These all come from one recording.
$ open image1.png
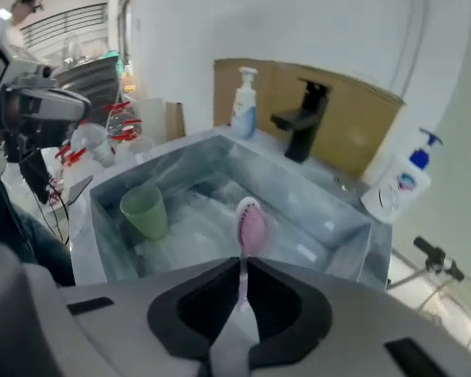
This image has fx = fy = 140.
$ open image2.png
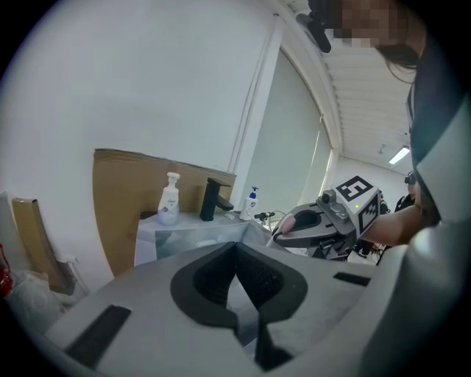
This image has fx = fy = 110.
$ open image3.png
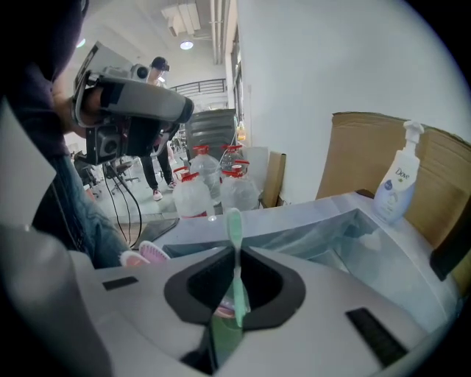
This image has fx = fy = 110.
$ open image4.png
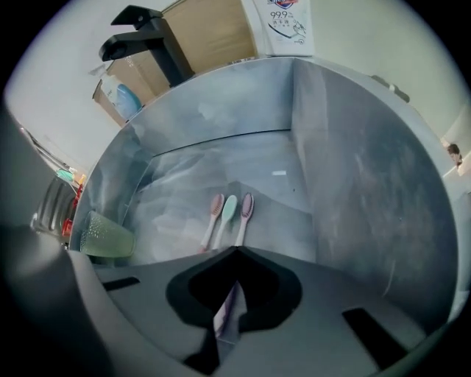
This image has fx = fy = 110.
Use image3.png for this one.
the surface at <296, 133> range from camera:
21.4 inches
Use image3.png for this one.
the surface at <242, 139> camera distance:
69.3 inches
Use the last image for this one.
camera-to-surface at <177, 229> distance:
6.2 inches
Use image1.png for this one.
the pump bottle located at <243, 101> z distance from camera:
11.9 inches
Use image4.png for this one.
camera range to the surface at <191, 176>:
8.1 inches
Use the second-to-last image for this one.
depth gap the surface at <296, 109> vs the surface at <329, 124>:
6.5 inches
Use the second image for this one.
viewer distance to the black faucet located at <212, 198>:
16.5 inches
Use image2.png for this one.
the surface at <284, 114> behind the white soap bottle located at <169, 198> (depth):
28.3 inches
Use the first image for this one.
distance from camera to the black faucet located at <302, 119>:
7.2 inches
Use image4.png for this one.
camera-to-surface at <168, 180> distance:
8.7 inches
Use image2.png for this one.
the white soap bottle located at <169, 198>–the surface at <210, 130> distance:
13.5 inches
